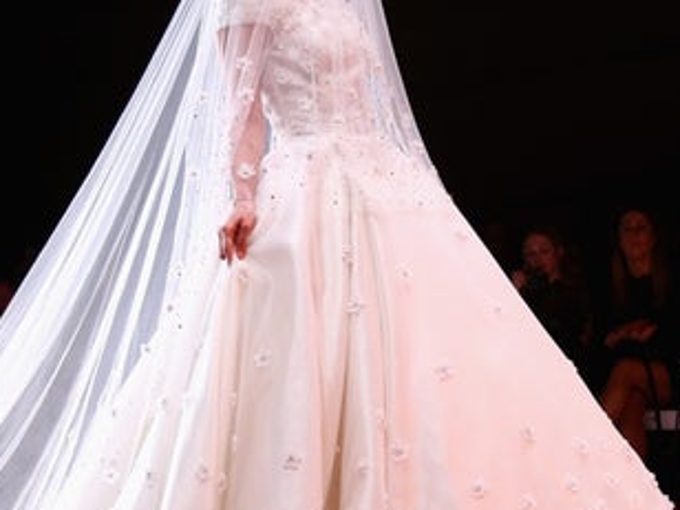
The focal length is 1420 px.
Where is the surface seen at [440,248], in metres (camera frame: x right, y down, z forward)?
(0.16, -0.01, 2.28)

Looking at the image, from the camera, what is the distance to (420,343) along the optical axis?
2149 millimetres

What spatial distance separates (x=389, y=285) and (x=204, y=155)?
447 mm

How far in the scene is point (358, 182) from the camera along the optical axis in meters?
2.27

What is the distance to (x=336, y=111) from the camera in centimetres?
233

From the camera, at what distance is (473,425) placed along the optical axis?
2109mm

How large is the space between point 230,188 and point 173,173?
1.05ft

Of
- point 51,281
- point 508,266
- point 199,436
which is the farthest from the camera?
point 508,266

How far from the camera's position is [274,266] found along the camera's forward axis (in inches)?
82.5

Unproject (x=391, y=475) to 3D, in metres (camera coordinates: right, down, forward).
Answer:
(0.07, 0.31, 2.03)

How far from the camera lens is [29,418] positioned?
2658mm

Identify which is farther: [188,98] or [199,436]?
[188,98]

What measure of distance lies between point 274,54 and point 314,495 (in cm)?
77

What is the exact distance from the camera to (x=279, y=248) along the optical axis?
2111 millimetres

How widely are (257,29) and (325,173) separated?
26cm

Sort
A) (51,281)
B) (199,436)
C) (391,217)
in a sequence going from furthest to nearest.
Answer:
(51,281)
(391,217)
(199,436)

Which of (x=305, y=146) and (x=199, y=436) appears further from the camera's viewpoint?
(x=305, y=146)

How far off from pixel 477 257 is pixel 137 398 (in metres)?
0.60

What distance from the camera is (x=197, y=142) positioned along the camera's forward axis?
8.00 ft

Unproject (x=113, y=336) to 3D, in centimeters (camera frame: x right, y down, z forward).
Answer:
(-40, 14, 250)

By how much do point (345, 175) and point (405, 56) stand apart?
175 inches

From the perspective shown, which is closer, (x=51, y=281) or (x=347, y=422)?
(x=347, y=422)

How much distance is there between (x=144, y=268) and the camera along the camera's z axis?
2466mm
